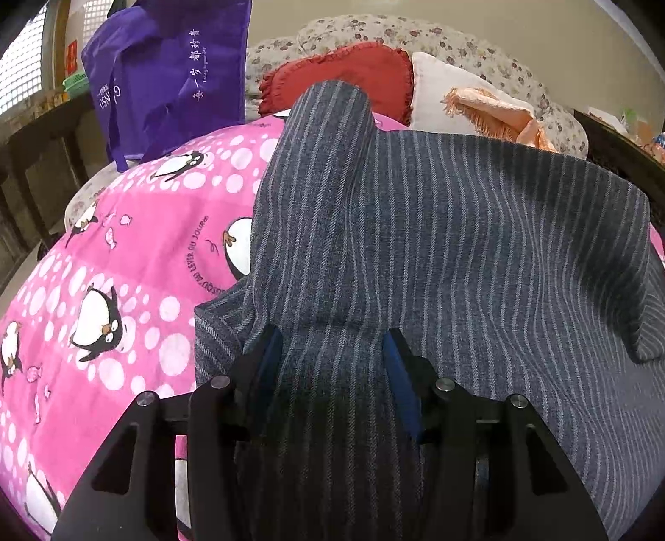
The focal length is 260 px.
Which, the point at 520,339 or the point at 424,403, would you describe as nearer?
the point at 424,403

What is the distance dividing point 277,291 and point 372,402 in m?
0.064

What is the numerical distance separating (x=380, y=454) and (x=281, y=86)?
742 mm

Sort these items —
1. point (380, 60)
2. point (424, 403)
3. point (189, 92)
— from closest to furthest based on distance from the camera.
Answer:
1. point (424, 403)
2. point (189, 92)
3. point (380, 60)

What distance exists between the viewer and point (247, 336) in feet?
0.371

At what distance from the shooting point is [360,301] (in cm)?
11.9

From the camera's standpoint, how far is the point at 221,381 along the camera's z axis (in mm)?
71

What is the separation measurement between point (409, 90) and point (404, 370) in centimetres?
72.2

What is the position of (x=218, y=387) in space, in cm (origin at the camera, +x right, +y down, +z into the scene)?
(-3.4, 3.5, 6.8)

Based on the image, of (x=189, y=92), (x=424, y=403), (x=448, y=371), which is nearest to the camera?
(x=424, y=403)

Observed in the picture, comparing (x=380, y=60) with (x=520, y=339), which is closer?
(x=520, y=339)

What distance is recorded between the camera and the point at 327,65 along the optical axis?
525 mm

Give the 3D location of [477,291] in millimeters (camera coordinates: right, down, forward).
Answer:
(77, 11, 124)

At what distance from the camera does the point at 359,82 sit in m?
0.538

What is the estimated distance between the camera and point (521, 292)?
118 millimetres

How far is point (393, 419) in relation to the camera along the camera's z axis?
3.49 inches

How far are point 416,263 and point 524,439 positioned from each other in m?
0.096

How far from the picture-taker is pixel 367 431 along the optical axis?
8.6cm

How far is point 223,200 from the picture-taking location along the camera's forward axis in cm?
15.6

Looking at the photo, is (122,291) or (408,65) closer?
(122,291)

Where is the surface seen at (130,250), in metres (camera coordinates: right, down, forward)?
(-0.133, -0.014, 0.135)

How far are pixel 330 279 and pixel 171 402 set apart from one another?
0.083 metres

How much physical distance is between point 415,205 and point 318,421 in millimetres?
112
